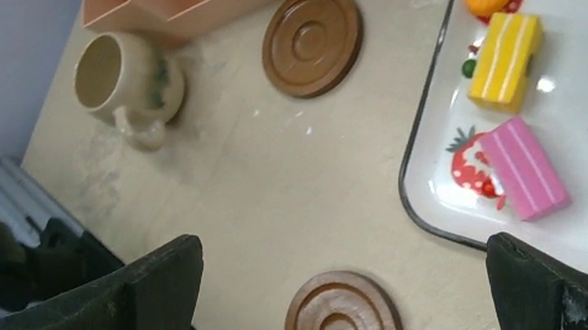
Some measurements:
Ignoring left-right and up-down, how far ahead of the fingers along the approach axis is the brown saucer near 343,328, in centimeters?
8.0
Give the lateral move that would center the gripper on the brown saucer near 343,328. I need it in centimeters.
0.2 to the left
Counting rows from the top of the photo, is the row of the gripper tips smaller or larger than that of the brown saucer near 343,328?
smaller
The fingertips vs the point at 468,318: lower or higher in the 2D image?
higher
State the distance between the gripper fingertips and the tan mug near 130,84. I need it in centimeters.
41.3
